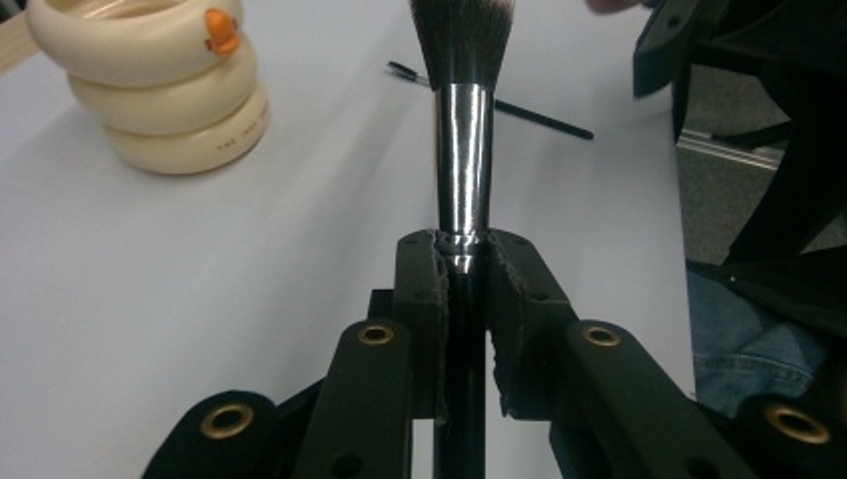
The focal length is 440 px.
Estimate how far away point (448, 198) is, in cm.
9.0
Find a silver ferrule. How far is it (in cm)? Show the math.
Position in the image: (462, 100)
Endpoints: (464, 84), (464, 270)
Size in pixels = 270 - 84 = 186 px
Real size ~ 3.8 cm
Distance from the camera = focal length * real size / size in pixels = 440 * 3.8 / 186 = 9.0 cm
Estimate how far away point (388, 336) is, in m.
0.069
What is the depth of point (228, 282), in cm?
24.0
